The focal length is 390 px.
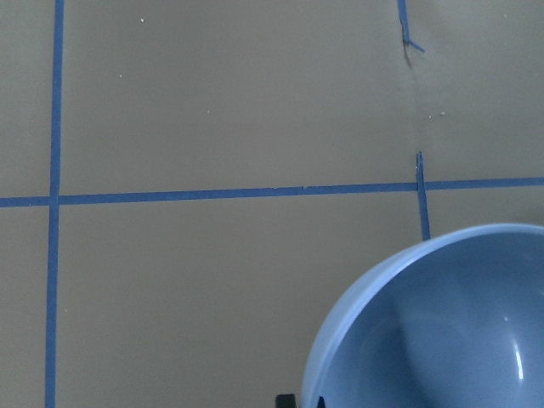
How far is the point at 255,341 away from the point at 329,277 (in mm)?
103

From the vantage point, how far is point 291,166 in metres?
0.441

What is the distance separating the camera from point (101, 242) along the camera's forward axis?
1.358 ft

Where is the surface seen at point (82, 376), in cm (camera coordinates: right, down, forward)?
(-19.0, 17.2, 39.4)

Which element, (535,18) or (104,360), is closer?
(104,360)

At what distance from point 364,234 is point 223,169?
0.171 meters

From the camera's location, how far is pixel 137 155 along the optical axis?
42.9 centimetres

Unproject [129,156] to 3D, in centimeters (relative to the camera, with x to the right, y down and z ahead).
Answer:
(-15.5, -5.3, 42.9)

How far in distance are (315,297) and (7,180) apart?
13.77 inches

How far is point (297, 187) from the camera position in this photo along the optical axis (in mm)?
438

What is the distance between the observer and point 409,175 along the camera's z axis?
1.474ft

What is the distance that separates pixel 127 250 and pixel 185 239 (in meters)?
0.062

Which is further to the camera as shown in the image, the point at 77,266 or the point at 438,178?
the point at 438,178

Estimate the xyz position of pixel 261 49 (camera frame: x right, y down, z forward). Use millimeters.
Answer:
(-12, -181, 457)

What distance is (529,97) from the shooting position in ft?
1.554

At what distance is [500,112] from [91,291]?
0.503 meters

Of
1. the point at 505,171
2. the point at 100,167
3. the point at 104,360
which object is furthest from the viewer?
the point at 505,171

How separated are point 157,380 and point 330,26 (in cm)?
43.6

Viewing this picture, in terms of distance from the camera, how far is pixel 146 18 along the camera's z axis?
1.484 ft

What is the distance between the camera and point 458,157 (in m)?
0.457

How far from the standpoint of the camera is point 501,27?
1.584ft

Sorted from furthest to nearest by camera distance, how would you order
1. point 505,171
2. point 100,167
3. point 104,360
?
point 505,171, point 100,167, point 104,360
